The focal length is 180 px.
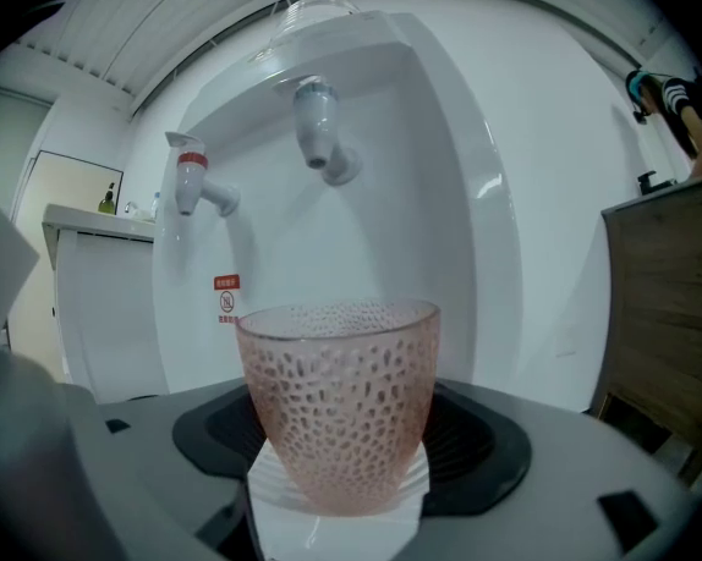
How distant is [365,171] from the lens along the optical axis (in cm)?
11.7

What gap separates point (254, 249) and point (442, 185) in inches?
5.62

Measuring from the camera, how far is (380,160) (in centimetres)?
11.4

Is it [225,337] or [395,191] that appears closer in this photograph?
[395,191]

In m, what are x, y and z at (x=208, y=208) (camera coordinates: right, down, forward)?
(-0.143, -0.074, 0.151)

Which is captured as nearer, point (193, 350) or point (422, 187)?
point (422, 187)

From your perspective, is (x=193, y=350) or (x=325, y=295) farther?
(x=193, y=350)

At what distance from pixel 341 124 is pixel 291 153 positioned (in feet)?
0.153

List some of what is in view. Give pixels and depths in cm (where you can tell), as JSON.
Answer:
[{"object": "red tap", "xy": [197, 183], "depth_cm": 10.4}, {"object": "cup", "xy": [340, 396]}, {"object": "grey tap", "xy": [319, 135], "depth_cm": 7.8}]

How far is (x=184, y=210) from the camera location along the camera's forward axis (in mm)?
101

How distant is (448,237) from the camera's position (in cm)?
10.3

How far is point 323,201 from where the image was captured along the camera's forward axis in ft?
0.405

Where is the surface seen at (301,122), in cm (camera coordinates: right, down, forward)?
(-2.4, -8.1, 7.7)

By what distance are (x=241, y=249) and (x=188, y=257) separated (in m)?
0.079

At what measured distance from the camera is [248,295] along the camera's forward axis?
0.136 m

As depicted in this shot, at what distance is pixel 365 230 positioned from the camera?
0.381 ft

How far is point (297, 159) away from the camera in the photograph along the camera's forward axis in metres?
0.129

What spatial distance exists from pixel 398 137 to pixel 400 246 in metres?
0.080
